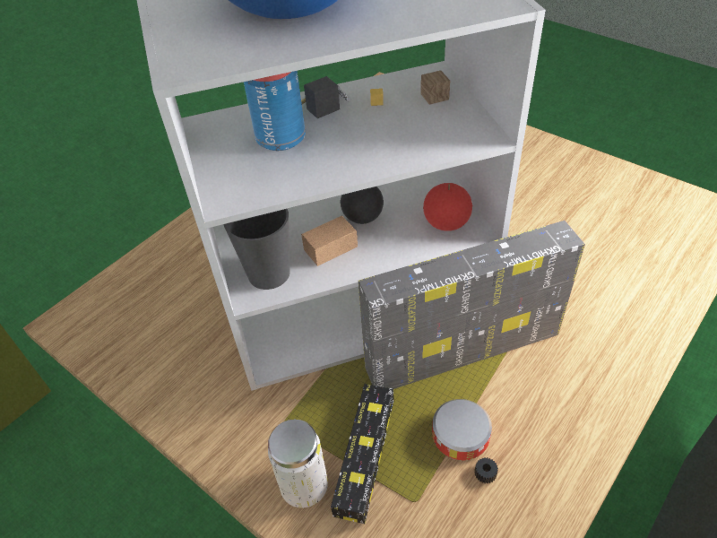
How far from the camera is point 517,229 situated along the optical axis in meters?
1.226

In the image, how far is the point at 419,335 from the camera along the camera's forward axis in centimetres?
91.5

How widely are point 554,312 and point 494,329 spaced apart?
0.106 m

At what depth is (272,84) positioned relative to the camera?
757mm

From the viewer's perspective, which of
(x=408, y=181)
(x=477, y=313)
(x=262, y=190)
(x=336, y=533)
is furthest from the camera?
(x=408, y=181)

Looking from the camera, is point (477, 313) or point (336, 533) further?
point (477, 313)

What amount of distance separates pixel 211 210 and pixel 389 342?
31.8 centimetres

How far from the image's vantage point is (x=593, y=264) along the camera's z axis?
1155mm

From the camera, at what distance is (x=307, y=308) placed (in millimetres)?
1104

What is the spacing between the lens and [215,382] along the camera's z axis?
3.359ft

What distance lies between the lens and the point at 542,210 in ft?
4.136

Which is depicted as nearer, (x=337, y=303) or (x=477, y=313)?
(x=477, y=313)

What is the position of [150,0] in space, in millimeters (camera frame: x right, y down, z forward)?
(-250, -322, 756)

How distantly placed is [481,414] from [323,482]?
0.814 ft

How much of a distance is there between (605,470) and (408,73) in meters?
0.643

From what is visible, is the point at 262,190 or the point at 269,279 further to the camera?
the point at 269,279

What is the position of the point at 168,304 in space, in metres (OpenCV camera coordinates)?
(-0.344, 0.064, 1.144)

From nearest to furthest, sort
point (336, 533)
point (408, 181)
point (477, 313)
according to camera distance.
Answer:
point (336, 533), point (477, 313), point (408, 181)

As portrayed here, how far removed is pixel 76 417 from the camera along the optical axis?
2.041 m

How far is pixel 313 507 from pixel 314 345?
0.882 feet

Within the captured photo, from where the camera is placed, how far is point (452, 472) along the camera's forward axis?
2.950 feet

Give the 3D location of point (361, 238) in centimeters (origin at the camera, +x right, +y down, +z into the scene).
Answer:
(0.5, -4.6, 96.3)

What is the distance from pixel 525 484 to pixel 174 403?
0.546 m
